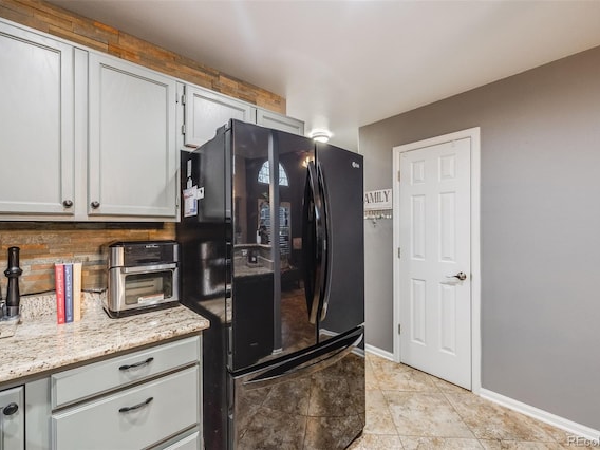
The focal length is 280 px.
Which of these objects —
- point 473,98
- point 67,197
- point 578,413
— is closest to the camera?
point 67,197

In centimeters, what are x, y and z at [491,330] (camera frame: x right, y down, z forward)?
(152, 83, 226)

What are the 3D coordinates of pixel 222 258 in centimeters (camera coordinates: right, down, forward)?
(-35, 15, 129)

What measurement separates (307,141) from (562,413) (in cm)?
248

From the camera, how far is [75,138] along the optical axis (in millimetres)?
1286

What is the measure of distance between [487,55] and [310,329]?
6.87ft

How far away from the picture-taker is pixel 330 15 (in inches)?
59.5

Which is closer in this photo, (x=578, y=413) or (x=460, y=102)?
(x=578, y=413)

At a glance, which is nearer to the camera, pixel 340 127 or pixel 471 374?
pixel 471 374

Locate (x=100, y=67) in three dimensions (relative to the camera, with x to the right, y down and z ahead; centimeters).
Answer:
(-95, -76, 135)

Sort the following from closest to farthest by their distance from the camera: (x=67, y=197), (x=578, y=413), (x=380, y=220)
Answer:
(x=67, y=197) < (x=578, y=413) < (x=380, y=220)

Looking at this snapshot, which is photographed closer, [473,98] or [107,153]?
[107,153]

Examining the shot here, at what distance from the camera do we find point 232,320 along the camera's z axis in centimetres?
124

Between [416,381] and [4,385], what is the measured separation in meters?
2.69

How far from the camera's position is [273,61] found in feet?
6.33

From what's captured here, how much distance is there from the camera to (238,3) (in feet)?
4.68

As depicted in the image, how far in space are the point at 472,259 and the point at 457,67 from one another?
4.85 feet

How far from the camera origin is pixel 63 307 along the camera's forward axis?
4.37ft

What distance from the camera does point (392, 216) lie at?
2873 millimetres

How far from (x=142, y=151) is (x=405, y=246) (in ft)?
7.69

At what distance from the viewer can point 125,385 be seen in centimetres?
113

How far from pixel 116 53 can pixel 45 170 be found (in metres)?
0.86

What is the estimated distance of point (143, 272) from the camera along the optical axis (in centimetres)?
144
